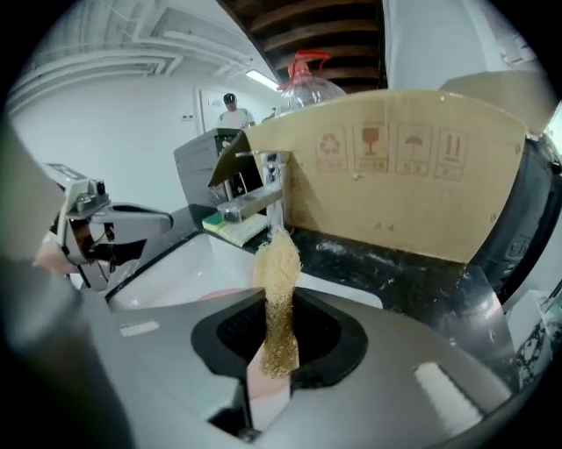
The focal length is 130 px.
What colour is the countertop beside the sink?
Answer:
Black
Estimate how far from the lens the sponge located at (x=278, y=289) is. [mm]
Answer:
89 millimetres.
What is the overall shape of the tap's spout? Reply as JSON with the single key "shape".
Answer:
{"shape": "rectangular"}
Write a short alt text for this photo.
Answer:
A wide-angle gripper view of a sink with a tap, a large piece of printed cardboard behind it and a person in the background.
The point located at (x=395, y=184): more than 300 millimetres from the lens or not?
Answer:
No.
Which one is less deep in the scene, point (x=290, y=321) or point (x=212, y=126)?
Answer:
Point (x=290, y=321).
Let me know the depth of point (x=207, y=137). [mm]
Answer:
471 millimetres.
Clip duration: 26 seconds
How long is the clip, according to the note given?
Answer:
The clip is 26 seconds long.
